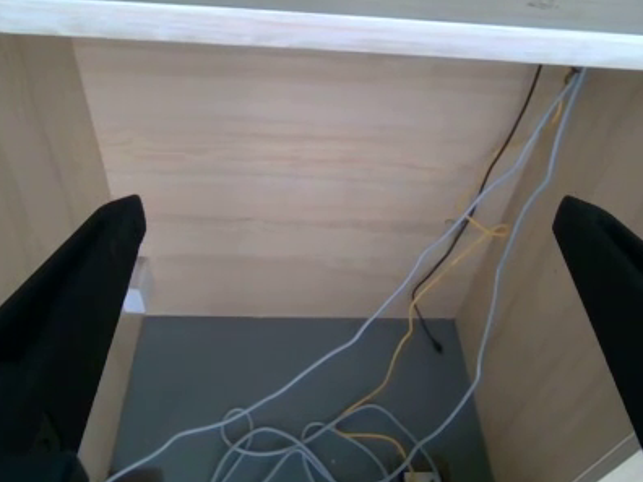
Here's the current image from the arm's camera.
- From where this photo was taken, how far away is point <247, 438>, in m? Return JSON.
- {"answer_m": 1.054}
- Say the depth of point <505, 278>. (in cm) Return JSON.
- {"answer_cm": 101.9}
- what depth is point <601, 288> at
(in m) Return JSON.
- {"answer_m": 0.113}
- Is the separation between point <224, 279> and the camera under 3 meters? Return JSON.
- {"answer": true}
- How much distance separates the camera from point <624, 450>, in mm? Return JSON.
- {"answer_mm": 707}
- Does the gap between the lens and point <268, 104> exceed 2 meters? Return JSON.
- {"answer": false}
